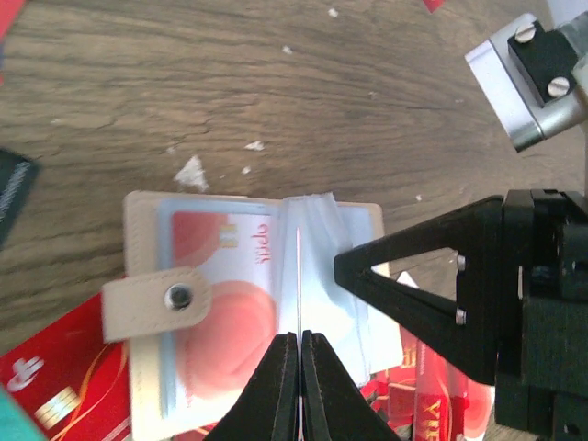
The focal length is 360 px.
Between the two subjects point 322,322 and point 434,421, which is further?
point 434,421

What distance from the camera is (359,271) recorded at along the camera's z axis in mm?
165

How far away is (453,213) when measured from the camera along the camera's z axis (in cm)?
13.7

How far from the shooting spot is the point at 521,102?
0.385ft

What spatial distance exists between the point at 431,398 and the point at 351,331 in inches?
3.95

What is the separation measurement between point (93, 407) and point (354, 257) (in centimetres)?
12.2

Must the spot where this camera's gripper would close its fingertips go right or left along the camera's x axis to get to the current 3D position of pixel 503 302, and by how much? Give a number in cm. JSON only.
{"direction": "right", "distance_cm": 6.7}

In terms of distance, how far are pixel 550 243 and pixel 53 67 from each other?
0.672 ft

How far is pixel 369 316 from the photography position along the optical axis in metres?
0.21

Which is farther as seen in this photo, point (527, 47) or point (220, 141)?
point (220, 141)

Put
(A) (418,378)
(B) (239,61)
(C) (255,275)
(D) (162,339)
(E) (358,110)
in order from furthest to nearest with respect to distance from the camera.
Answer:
(E) (358,110) > (A) (418,378) > (B) (239,61) > (C) (255,275) > (D) (162,339)

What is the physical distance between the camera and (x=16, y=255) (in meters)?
0.13

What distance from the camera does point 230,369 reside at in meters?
0.16

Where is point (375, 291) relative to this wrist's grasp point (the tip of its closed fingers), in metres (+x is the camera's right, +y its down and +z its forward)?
(0.034, -0.005, 0.064)

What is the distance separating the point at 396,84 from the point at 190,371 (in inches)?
10.12

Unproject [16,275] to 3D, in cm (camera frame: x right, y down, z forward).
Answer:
(-10.5, 1.9, 13.3)

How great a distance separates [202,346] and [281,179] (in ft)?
0.33

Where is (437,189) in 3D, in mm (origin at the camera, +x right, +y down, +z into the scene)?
(115, -28, 295)

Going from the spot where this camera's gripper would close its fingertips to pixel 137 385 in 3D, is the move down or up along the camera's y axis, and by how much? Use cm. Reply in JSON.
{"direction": "down", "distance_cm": 3.0}

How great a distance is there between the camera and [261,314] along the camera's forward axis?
0.17 metres

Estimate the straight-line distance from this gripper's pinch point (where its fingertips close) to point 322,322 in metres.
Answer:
0.09

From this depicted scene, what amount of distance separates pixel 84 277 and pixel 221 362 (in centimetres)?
6.7

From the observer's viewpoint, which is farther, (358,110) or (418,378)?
(358,110)

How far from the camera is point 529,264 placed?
0.11 meters

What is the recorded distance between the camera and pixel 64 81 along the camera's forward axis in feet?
0.51

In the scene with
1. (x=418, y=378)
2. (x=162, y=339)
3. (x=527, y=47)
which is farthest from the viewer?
(x=418, y=378)

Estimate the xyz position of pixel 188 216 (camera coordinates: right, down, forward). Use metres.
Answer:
(-0.049, -0.003, 0.163)
